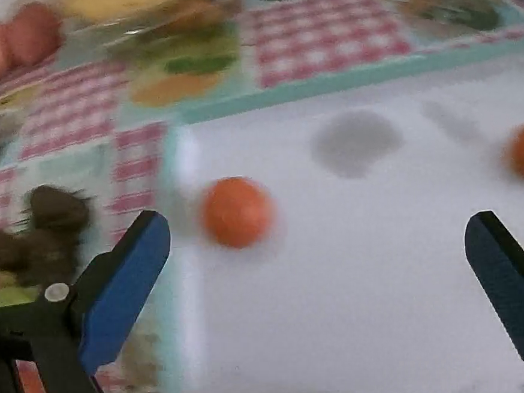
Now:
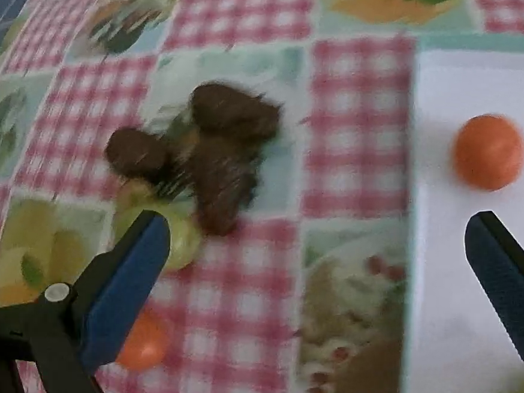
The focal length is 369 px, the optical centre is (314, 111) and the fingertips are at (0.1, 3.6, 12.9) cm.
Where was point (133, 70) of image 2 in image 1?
[2, 181]
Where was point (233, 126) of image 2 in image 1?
[48, 222]
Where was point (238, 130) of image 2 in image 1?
[55, 224]
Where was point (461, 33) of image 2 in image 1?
[224, 101]
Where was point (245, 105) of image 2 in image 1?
[58, 203]
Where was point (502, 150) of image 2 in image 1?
[237, 210]
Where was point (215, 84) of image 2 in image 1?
[44, 187]
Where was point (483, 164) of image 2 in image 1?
[225, 226]
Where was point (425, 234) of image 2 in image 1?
[187, 295]
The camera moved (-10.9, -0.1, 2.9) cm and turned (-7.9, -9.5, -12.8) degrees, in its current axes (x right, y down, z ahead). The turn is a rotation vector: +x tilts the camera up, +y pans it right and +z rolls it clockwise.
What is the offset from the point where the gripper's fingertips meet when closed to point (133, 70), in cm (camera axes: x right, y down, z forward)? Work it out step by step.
Same point in image 1: (2, 181)
Lens distortion: too large to triangulate
Depth by eye ≈ 26.9 cm
Right of the camera ≈ -14.5 cm
Down from the camera ≈ -3.3 cm
From the fingertips = (right, down, depth) - fingertips = (-14.5, -3.3, 26.9) - (0.1, 3.6, 12.9) = (-14.6, -6.9, 14.0) cm
If I closed now, would that point be between the fingertips? no
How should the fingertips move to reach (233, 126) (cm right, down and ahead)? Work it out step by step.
Same point in image 1: (48, 222)
Lens distortion: too large to triangulate
Depth by eye ≈ 20.1 cm
Right of the camera = (x - centre x) · depth / focal length = (233 - 314) · 20.1 / 369 = -4.4 cm
Down from the camera = (y - centre y) · depth / focal length = (126 - 111) · 20.1 / 369 = 0.8 cm
From the fingertips = (right, down, depth) - fingertips = (-4.4, 0.8, 20.1) - (0.1, 3.6, 12.9) = (-4.5, -2.8, 7.2) cm
If I closed now, would that point be between the fingertips? no
